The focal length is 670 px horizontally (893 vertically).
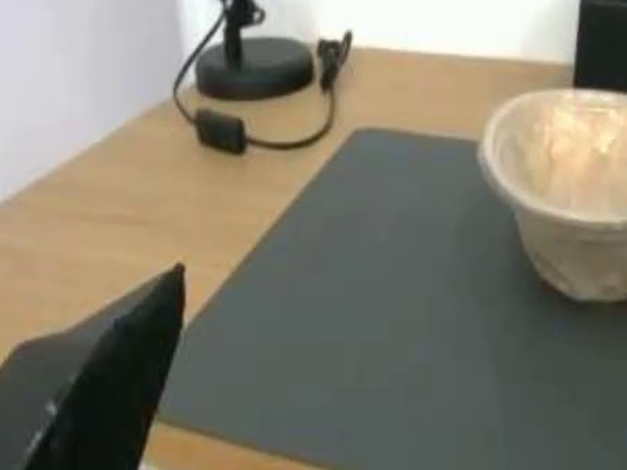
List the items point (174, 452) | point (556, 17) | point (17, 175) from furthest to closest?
1. point (17, 175)
2. point (556, 17)
3. point (174, 452)

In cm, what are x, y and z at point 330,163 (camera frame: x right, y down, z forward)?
(1.7, -5.0, 64.2)

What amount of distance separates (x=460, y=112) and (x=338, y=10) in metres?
0.31

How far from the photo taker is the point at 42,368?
0.10 metres

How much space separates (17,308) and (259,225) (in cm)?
18.5

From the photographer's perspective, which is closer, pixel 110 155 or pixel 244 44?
pixel 110 155

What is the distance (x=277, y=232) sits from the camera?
21.58 inches

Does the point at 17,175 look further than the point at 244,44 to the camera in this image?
Yes

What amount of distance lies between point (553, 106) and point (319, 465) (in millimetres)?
303

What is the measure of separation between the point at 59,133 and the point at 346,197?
656 mm

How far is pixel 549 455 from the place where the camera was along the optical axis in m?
0.34

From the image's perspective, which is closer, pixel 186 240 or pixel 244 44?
pixel 186 240

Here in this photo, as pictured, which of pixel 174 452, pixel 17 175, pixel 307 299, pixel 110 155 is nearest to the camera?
pixel 174 452

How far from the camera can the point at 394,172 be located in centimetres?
61.4

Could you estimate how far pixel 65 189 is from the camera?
2.132 feet

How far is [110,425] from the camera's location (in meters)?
0.10

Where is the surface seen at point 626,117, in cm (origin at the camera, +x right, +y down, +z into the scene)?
(24.1, -6.8, 50.0)

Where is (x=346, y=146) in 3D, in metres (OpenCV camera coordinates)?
(0.034, -0.065, 0.675)

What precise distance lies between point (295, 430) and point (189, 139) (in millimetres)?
403

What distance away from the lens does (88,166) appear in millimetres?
693

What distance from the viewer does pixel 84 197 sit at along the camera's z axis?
63.6 centimetres

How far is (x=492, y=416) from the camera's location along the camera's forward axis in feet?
1.19

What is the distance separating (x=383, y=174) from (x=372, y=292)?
0.545 feet
